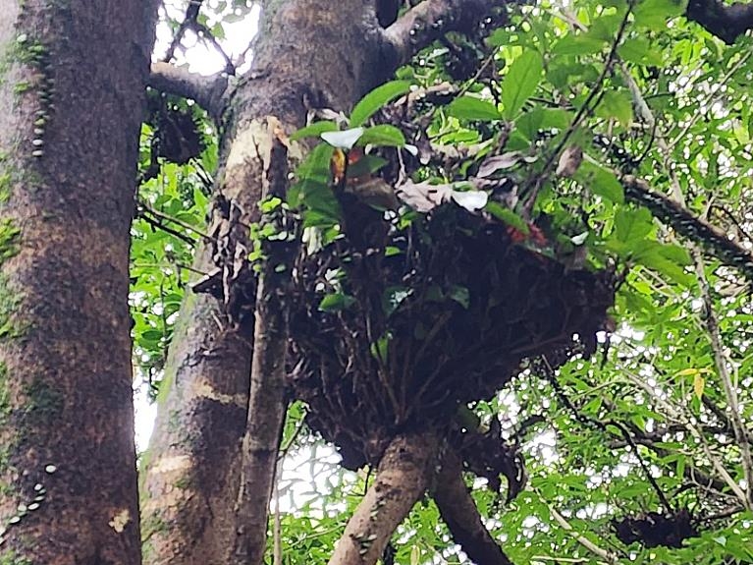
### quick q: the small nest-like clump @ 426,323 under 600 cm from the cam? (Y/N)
Y.

